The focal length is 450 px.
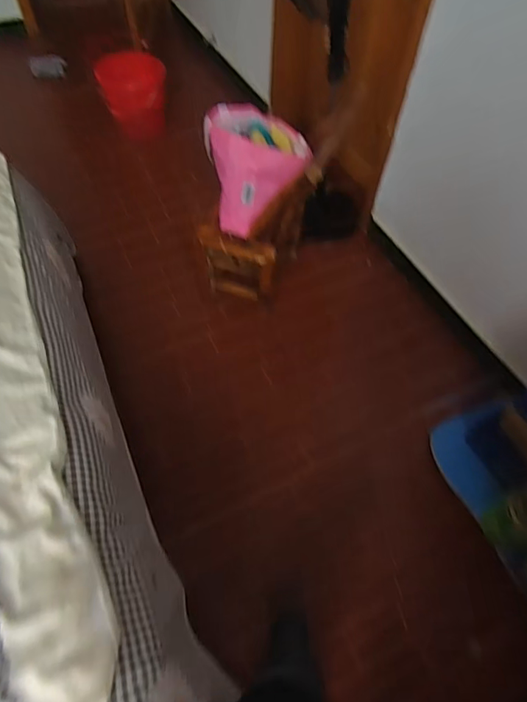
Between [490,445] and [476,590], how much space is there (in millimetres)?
387

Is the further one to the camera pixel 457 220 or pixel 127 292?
pixel 127 292

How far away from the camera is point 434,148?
1449 millimetres

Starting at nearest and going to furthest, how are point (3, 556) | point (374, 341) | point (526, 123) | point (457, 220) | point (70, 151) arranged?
point (3, 556)
point (526, 123)
point (457, 220)
point (374, 341)
point (70, 151)

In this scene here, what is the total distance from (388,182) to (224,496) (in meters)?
1.26

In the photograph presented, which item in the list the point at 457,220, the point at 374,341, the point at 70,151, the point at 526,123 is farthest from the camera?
the point at 70,151

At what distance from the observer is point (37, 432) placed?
0.80 meters

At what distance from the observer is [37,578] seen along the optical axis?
651 millimetres

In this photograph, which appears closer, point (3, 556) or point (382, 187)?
point (3, 556)

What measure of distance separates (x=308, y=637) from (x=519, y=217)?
4.133ft

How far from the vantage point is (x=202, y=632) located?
112.8 cm

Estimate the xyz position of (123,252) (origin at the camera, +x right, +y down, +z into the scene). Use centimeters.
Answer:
(-53.2, -37.3, 173.2)

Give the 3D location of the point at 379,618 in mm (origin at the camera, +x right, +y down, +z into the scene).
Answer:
(299, 689, 1123)

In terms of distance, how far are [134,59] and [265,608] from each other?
2.08 metres

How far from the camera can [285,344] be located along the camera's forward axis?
1.52 m

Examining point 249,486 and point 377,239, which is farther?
point 377,239

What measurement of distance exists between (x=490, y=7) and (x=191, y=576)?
1.65m

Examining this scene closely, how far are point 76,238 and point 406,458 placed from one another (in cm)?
141.5

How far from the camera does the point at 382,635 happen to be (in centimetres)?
110.5

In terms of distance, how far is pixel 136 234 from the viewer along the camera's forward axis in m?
1.79

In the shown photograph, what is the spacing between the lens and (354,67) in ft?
5.66

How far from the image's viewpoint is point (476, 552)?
1.16 m

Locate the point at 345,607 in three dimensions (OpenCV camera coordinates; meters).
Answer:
(0.214, 0.669, 1.141)
